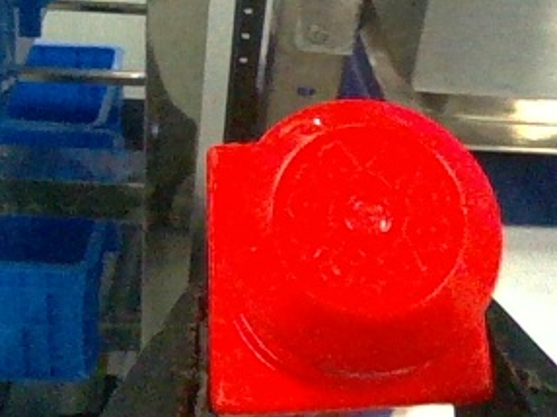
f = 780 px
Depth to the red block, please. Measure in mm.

74 mm

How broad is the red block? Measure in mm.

30 mm

